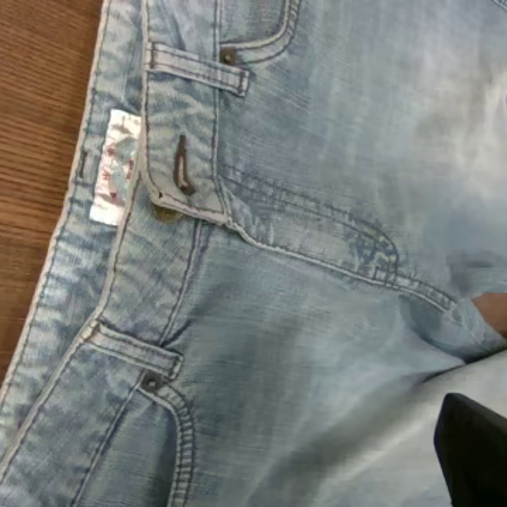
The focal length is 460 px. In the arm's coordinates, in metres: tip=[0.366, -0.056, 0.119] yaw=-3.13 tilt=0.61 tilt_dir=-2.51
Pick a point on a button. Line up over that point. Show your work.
Button: at (169, 216)
Going straight down, the gripper lands at: (72, 297)
Gap right in the image ≈ 0.047 m
Gap up in the image ≈ 0.036 m
Image right, in the arm's axes = (cos(yaw), sin(yaw)) = (cos(-3.13), sin(-3.13)) = (-1.000, -0.012)
Image up, in the arm's axes = (-sin(yaw), cos(yaw)) = (0.012, -1.000)
Move = gap right × image right + gap up × image up = 0.047 × (-1.000, -0.012) + 0.036 × (0.012, -1.000) = (-0.047, -0.037) m
New position = tip + move = (0.366, -0.056) + (-0.047, -0.037) = (0.319, -0.093) m
Distance to move = √((-0.047)² + (-0.037)²) = 0.060 m
Already lined up (within 0.02 m)? 0.060 ≥ 0.02, so no
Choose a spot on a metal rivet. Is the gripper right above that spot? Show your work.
Metal rivet: at (228, 54)
Going straight down, the gripper lands at: (72, 297)
Gap right in the image ≈ 0.079 m
Gap up in the image ≈ 0.119 m
Image right, in the arm's axes = (cos(yaw), sin(yaw)) = (cos(-3.13), sin(-3.13)) = (-1.000, -0.012)
Image up, in the arm's axes = (-sin(yaw), cos(yaw)) = (0.012, -1.000)
Move = gap right × image right + gap up × image up = 0.079 × (-1.000, -0.012) + 0.119 × (0.012, -1.000) = (-0.078, -0.120) m
New position = tip + move = (0.366, -0.056) + (-0.078, -0.120) = (0.288, -0.176) m
Distance to move = √((-0.078)² + (-0.120)²) = 0.143 m
Lined up (within 0.02 m)? 0.143 ≥ 0.02, so no
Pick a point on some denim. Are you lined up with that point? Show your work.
Denim: at (257, 333)
Going straight down, the gripper lands at: (72, 297)
Gap right in the image ≈ 0.103 m
Gap up in the image ≈ -0.030 m
Image right, in the arm's axes = (cos(yaw), sin(yaw)) = (cos(-3.13), sin(-3.13)) = (-1.000, -0.012)
Image up, in the arm's axes = (-sin(yaw), cos(yaw)) = (0.012, -1.000)
Move = gap right × image right + gap up × image up = 0.103 × (-1.000, -0.012) + (-0.030) × (0.012, -1.000) = (-0.103, 0.029) m
New position = tip + move = (0.366, -0.056) + (-0.103, 0.029) = (0.263, -0.027) m
Distance to move = √((-0.103)² + 0.029²) = 0.107 m
Lined up (within 0.02 m)? 0.107 ≥ 0.02, so no
